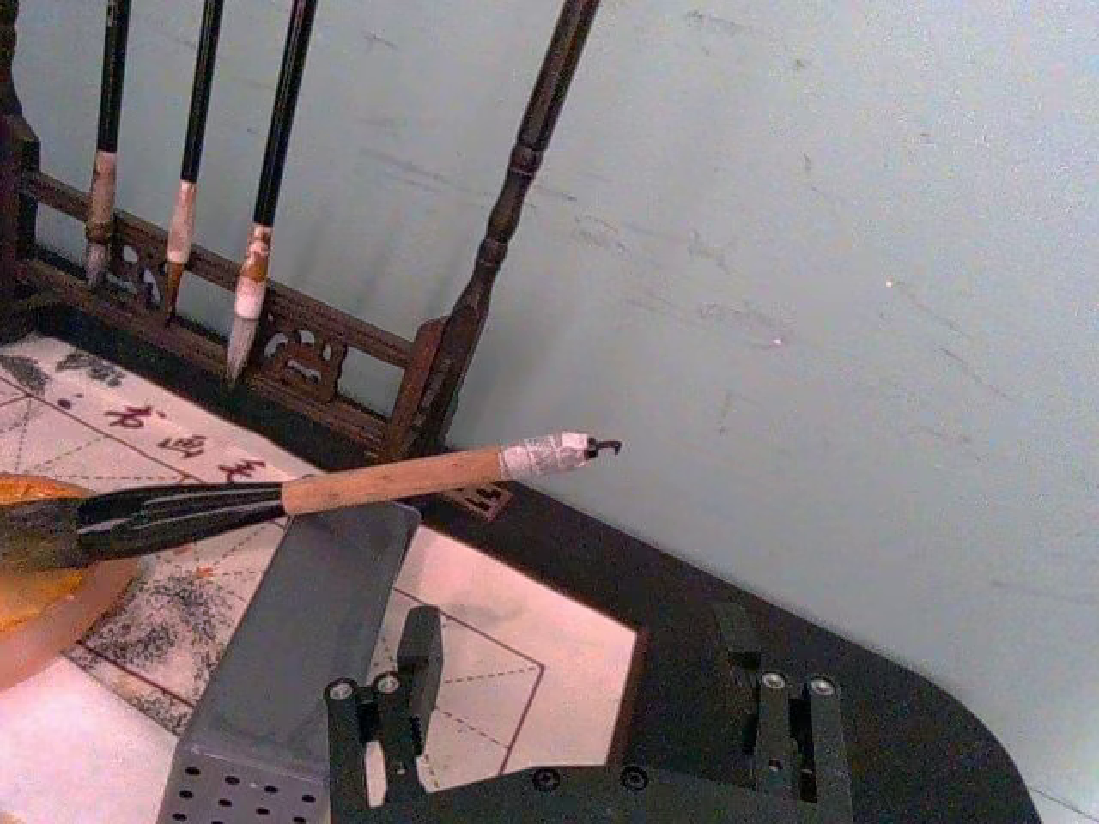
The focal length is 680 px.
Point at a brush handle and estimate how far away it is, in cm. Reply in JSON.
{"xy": [555, 454], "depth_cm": 24.9}
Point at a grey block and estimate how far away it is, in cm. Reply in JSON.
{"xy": [249, 763], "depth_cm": 16.6}
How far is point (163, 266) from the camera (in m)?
0.330
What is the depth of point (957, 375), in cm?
36.4
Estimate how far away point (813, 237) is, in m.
0.360
